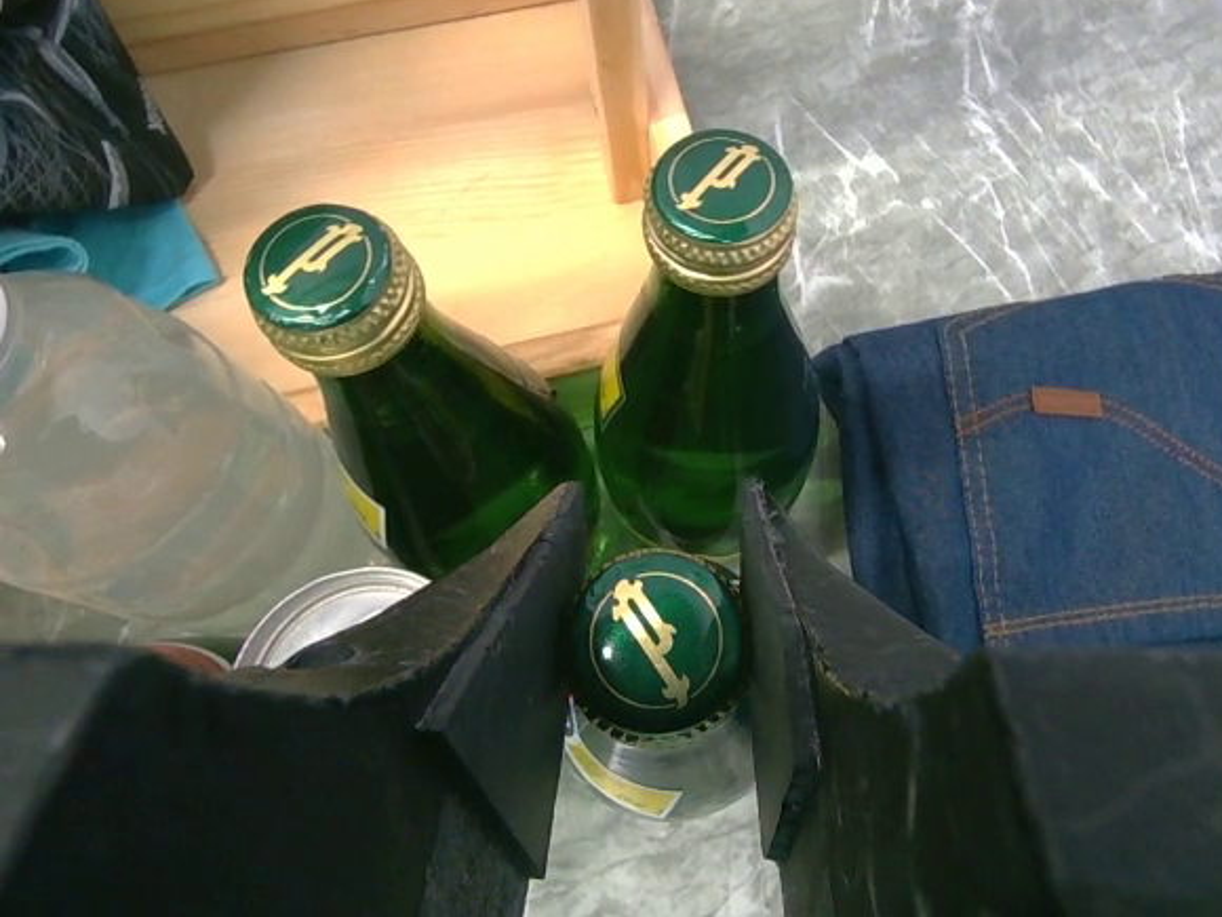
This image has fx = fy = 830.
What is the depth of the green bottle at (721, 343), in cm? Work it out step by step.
Actual size ≈ 4.4 cm
Endpoints: (618, 343), (801, 343)
Size in the image = 801 - 618 = 183 px
Distance from the camera = focal length × actual size / size in the image = 830 × 4.4 / 183 = 20.0 cm
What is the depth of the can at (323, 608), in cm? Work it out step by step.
Actual size ≈ 3.5 cm
Endpoints: (239, 653), (399, 569)
Size in the image = √((399 - 239)² + (653 - 569)²) = 181 px
Distance from the camera = focal length × actual size / size in the image = 830 × 3.5 / 181 = 16.0 cm
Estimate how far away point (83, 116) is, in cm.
31.3
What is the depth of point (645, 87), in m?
0.32
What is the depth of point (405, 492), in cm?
19.0
